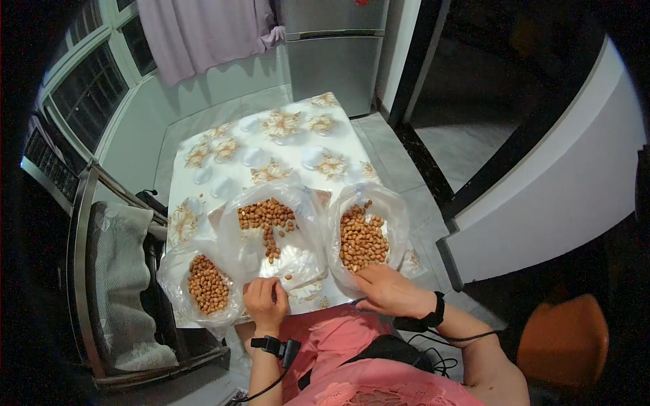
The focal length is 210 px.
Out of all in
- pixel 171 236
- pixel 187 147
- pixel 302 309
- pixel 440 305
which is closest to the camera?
pixel 440 305

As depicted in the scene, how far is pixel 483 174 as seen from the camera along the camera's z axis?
788 mm

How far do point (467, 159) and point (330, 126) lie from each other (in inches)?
45.53

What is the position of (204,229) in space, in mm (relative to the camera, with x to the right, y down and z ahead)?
(-338, 78, 447)

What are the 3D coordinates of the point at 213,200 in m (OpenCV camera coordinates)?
(-0.330, 0.005, 0.485)

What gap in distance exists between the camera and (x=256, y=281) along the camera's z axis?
1.170ft

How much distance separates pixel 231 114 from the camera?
1515 millimetres

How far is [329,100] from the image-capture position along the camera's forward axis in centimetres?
66.9

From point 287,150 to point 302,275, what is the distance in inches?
13.44

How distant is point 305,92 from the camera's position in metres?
1.13

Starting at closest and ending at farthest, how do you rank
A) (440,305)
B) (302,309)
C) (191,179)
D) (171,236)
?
(440,305) → (302,309) → (171,236) → (191,179)

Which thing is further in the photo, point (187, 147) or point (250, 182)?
point (187, 147)

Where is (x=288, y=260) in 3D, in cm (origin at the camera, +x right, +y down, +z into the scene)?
(-10.2, 13.3, 42.1)

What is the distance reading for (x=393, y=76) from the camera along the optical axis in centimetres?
109.9

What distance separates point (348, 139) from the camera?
0.59m

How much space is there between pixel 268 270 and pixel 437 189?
108.0 cm

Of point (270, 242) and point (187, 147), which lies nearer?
point (270, 242)

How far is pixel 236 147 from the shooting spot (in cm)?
56.4

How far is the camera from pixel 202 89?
1.35 m

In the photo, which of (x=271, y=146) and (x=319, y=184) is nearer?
(x=319, y=184)

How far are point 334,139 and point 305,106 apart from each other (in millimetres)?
185

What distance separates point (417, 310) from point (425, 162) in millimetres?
1145

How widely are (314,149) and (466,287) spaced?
93.7cm
